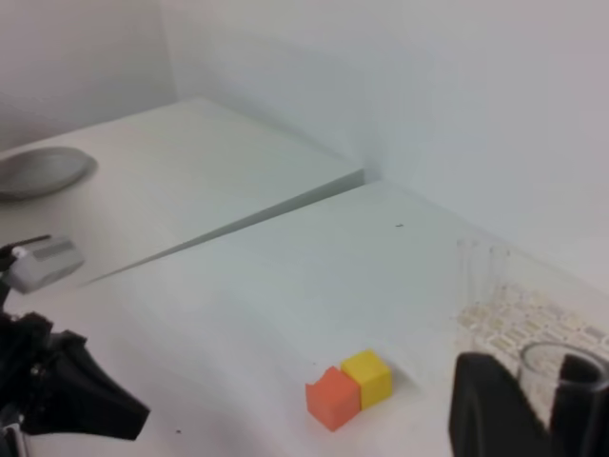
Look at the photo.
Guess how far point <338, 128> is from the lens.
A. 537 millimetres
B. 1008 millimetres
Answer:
B. 1008 millimetres
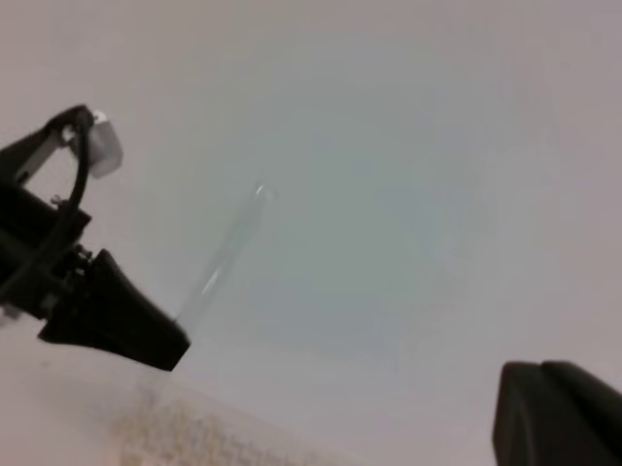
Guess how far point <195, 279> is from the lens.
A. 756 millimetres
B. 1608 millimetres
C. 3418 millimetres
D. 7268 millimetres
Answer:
A. 756 millimetres
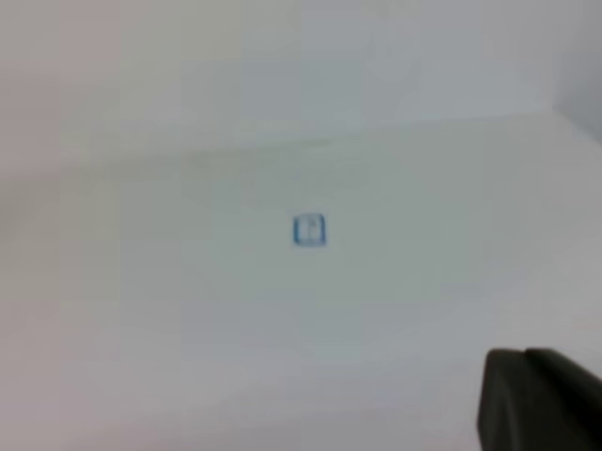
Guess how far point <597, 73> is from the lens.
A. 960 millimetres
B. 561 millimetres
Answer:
B. 561 millimetres
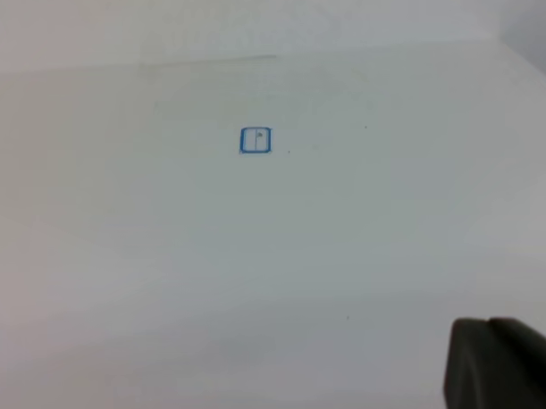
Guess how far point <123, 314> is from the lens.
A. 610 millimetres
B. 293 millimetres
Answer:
B. 293 millimetres
